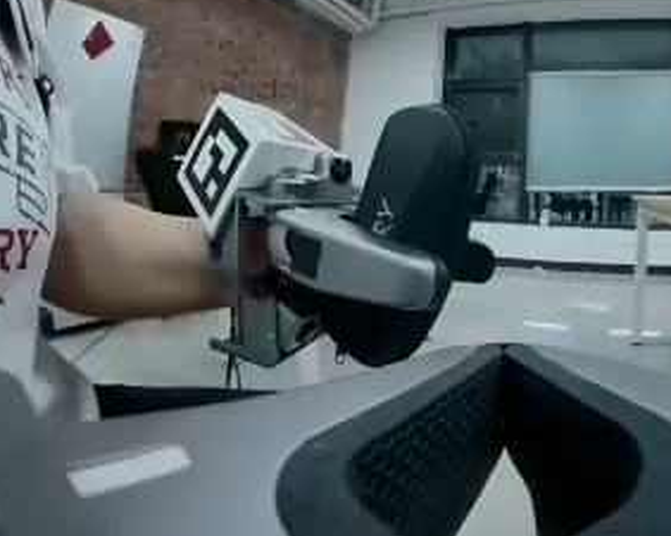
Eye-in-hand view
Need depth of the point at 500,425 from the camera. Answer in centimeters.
10.7 centimeters or so.
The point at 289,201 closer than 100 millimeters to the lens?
no
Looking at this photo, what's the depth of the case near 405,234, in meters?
Approximately 0.182 meters.
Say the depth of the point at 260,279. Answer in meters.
0.226 meters, roughly.
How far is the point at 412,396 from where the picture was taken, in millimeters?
That's 86 millimeters.
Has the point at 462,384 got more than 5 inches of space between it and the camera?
no
